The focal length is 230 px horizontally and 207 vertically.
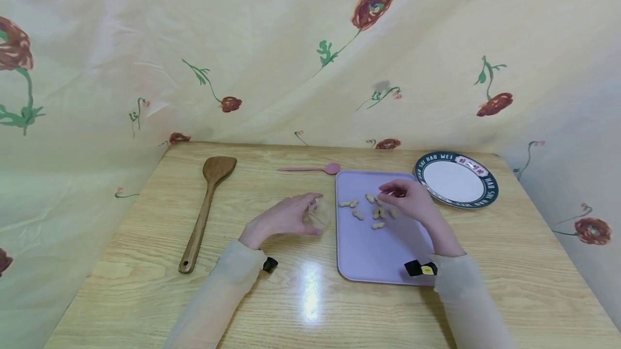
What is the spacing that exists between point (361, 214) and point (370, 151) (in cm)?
24.5

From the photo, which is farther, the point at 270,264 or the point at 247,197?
the point at 247,197

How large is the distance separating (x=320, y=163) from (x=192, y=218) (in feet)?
1.204

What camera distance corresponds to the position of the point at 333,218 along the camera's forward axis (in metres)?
0.551

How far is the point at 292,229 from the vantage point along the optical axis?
436mm

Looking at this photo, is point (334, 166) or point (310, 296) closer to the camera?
point (310, 296)

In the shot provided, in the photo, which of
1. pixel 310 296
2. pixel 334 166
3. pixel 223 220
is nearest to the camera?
pixel 310 296

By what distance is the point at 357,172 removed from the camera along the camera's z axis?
63.3 cm

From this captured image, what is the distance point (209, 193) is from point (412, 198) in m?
0.467

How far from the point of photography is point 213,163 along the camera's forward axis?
0.646 meters

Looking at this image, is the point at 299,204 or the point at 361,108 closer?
the point at 299,204

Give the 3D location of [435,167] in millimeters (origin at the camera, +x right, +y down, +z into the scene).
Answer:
(363, -21, 629)

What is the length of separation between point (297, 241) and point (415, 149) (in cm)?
46.0

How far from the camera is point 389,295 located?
0.444 meters

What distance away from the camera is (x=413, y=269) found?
416 millimetres

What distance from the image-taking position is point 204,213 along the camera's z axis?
0.549 metres

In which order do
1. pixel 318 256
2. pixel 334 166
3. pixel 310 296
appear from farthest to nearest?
1. pixel 334 166
2. pixel 318 256
3. pixel 310 296

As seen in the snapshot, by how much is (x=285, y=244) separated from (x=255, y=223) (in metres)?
0.119

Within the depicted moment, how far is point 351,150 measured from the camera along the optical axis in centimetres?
69.5

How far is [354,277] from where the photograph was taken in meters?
0.458

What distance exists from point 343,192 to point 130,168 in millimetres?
521

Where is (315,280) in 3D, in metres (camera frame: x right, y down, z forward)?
(0.026, 0.234, 0.457)

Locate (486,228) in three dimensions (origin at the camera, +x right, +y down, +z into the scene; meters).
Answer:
(0.415, 0.134, 0.520)
